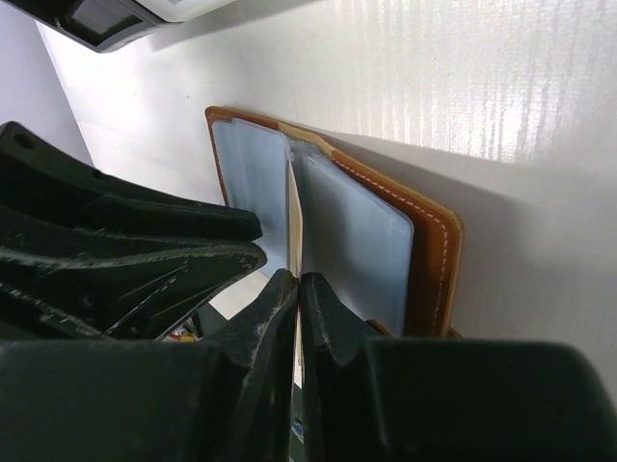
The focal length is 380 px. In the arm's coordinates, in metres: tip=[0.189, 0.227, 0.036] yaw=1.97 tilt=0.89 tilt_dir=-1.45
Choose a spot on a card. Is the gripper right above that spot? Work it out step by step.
Card: pixel (292, 212)
Going straight down, the gripper lands at: (328, 258)
Offset right in the image ~ -0.019 m
Offset up in the image ~ 0.014 m
Image right, in the arm's axes = (cos(yaw), sin(yaw)) = (cos(1.97), sin(1.97)) = (-0.389, 0.921)
Image up, in the arm's axes = (-sin(yaw), cos(yaw)) = (-0.921, -0.389)
Move = offset right * image right + offset up * image up = -0.019 * (-0.389, 0.921) + 0.014 * (-0.921, -0.389) = (-0.006, -0.023) m
New position = tip + move = (0.189, 0.227) + (-0.006, -0.023) = (0.183, 0.204) m
Length of the move = sqrt((-0.006)**2 + (-0.023)**2) = 0.024 m
Lined up (within 0.02 m)? 0.024 >= 0.02, so no
